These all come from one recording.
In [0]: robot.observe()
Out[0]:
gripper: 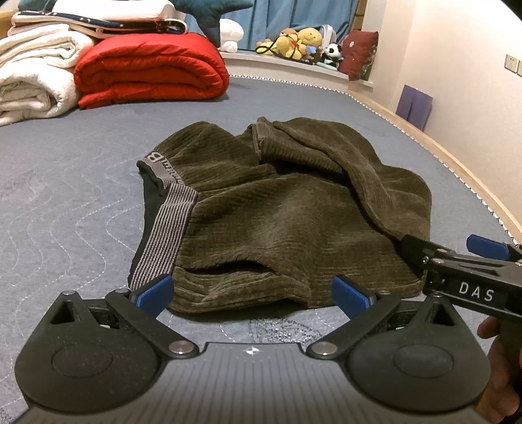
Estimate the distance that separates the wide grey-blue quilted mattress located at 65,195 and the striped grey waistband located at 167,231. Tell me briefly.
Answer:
My estimate is 24.0 centimetres.
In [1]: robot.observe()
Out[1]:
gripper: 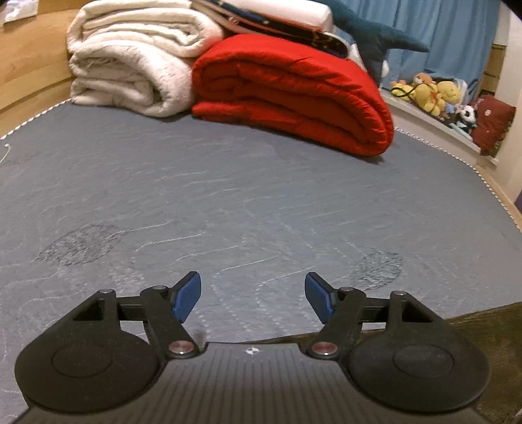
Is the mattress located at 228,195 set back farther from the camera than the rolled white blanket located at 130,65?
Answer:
No.
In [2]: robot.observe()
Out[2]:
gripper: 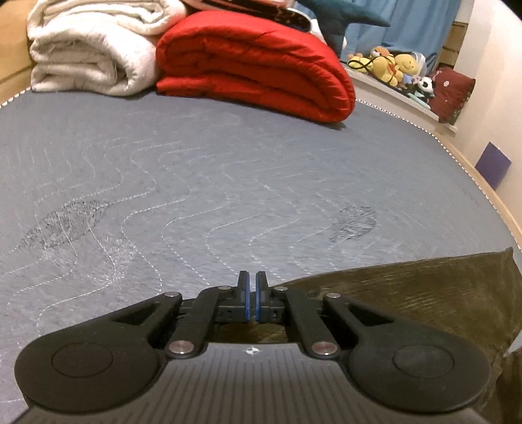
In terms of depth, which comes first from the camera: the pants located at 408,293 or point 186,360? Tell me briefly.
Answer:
The closer one is point 186,360.
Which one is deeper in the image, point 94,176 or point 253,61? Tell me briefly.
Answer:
Point 253,61.
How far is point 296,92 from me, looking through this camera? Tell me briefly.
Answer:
Looks like 58.9 centimetres.
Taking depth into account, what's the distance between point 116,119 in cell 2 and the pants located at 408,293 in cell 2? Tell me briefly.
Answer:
Looks like 63.9 centimetres.
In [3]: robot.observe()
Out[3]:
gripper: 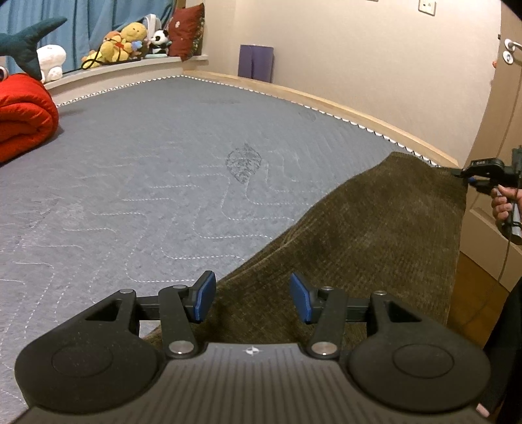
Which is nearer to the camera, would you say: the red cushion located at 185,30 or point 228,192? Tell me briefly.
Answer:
Point 228,192, it seems.
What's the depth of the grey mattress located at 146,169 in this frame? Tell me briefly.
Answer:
Somewhere near 38.1 centimetres.
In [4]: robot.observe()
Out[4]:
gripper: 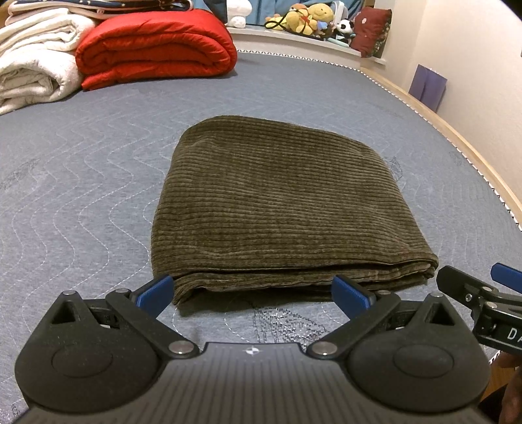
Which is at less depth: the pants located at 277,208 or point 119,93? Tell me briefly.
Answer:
The pants located at 277,208, it seems.
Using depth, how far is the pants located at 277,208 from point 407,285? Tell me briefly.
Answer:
Best guess: 20.5 centimetres.
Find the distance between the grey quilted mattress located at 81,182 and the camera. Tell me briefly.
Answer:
It's 32.8 centimetres away.
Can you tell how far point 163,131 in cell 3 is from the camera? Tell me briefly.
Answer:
I'd say 52.8 centimetres.
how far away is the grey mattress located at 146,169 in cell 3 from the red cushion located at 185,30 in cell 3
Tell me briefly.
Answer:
Around 124.0 centimetres.
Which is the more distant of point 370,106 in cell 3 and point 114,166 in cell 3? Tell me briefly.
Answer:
Point 370,106 in cell 3 is the farther one.
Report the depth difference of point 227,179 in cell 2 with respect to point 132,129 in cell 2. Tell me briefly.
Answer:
Close to -5.7 centimetres.
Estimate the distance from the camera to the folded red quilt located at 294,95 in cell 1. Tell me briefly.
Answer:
54.3 centimetres.
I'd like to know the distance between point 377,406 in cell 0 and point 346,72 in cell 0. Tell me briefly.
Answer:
Roughly 166.3 centimetres.
